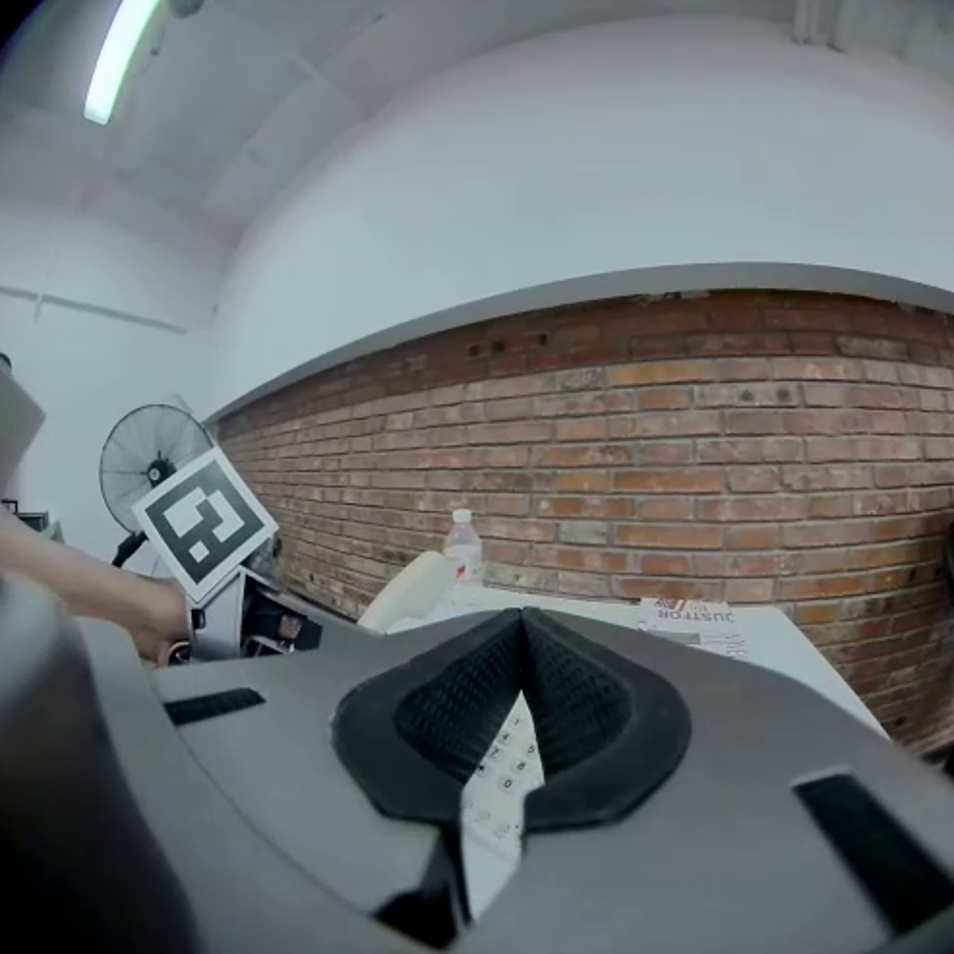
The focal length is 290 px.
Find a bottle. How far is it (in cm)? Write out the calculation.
Location: (465, 548)
Endpoints: (463, 509), (463, 581)
Apparent size = 581 − 509 = 72 px
Real size ≈ 12.9 cm
Depth = focal length × real size / apparent size = 290 × 12.9 / 72 = 52.0 cm
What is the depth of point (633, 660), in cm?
7.0
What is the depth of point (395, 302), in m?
0.688
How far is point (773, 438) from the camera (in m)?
0.497
